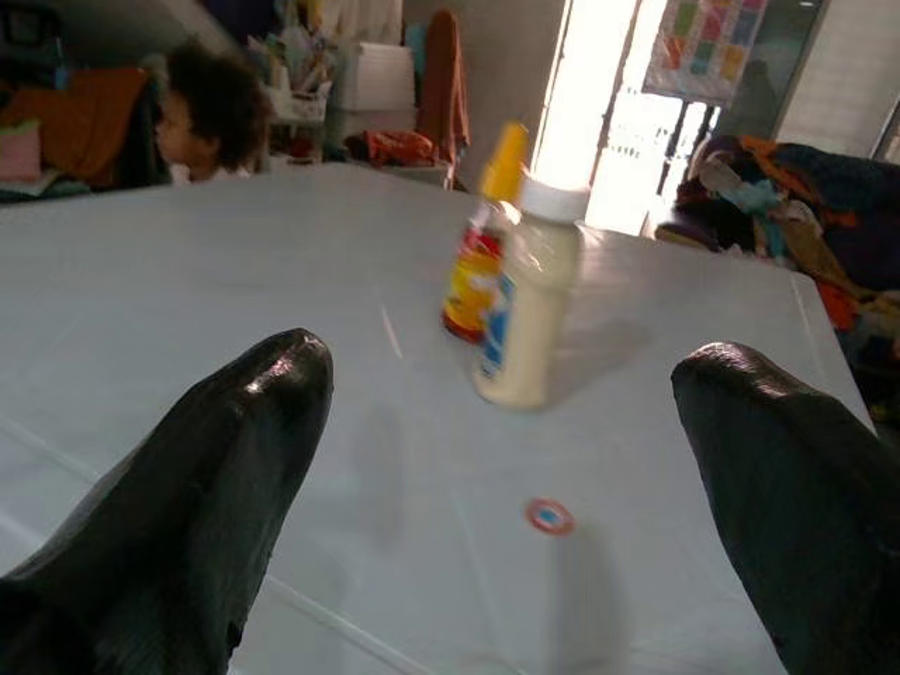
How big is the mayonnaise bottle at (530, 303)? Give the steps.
True span ≈ 14.3 cm
Edge pixels: (506, 405), (558, 189)
Apparent span = √((558 − 506)² + (405 − 189)²) = 222 px
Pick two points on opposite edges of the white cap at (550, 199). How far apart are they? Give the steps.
True span ≈ 4.0 cm
Edge pixels: (520, 193), (587, 208)
Apparent span = √((587 − 520)² + (208 − 193)²) = 69 px
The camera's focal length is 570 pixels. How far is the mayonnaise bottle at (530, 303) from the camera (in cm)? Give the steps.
Distance = focal length × true span / apparent span = 570 × 14.3 / 222 = 36.7 cm
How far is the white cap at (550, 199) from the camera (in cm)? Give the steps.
Distance = focal length × true span / apparent span = 570 × 4.0 / 69 = 33.0 cm
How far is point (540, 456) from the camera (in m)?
0.34
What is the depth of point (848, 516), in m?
0.06
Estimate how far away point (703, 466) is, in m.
0.09
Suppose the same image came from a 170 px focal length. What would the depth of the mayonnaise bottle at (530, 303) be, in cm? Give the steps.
Distance = focal length × true span / apparent span = 170 × 14.3 / 222 = 11.0 cm
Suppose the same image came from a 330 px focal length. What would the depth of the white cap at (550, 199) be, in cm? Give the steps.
Distance = focal length × true span / apparent span = 330 × 4.0 / 69 = 19.1 cm
